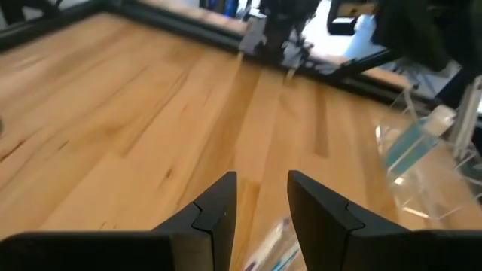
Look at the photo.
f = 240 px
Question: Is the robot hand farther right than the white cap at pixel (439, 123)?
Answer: No

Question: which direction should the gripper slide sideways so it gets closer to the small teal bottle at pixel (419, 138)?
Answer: Right

